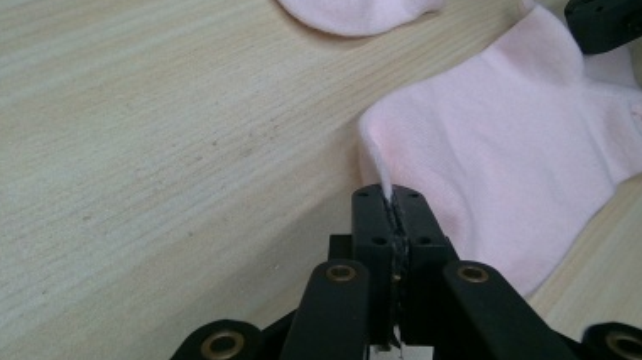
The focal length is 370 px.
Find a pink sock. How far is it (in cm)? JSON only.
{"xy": [516, 136], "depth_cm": 14.6}
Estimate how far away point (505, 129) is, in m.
0.146
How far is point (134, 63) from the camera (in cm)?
11.4
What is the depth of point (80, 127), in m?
0.102
